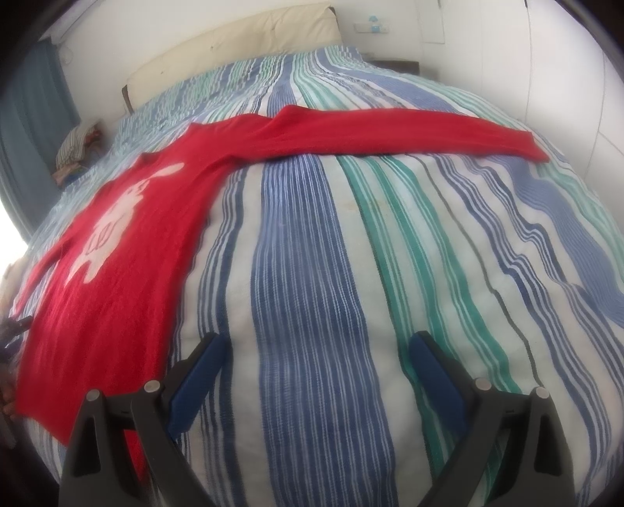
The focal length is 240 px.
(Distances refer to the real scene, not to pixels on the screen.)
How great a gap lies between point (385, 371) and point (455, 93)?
41.8 cm

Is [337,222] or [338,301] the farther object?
[337,222]

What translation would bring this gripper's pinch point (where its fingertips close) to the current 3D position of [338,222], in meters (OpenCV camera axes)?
(0.013, -0.063, 0.008)

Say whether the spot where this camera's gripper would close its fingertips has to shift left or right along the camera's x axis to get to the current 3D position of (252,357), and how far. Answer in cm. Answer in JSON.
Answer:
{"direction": "left", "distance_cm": 2.9}

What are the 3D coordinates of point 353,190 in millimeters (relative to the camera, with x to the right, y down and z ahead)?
(26, -52, 154)

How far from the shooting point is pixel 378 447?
0.226 ft

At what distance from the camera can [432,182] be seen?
149mm

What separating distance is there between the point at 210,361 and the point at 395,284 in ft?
0.30

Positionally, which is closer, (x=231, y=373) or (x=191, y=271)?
(x=231, y=373)

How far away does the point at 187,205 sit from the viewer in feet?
0.59

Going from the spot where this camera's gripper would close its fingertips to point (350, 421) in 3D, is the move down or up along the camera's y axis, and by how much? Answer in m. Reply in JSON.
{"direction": "down", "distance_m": 0.022}

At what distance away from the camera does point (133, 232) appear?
18.3 cm

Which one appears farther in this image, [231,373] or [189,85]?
[189,85]

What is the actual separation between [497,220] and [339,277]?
0.11 metres

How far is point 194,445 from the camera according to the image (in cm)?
7.8

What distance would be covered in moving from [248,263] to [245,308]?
2.8cm

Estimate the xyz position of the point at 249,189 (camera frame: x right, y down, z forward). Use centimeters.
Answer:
(-5.3, -6.3, 18.1)

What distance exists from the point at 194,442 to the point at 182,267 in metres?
0.10

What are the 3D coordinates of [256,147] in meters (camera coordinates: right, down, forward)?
(-0.062, -0.125, 0.223)

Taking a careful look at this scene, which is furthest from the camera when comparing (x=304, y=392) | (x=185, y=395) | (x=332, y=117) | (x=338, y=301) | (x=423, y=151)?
(x=332, y=117)

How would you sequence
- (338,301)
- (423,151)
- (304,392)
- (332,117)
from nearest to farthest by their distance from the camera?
1. (304,392)
2. (338,301)
3. (423,151)
4. (332,117)

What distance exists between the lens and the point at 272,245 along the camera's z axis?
0.445 ft

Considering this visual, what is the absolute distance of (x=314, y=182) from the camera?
16.6 centimetres

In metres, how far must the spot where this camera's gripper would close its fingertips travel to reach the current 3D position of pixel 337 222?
0.06

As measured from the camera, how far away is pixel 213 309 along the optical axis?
11.7 centimetres

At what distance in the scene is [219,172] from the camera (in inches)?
8.05

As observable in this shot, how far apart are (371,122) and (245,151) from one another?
13.7 centimetres
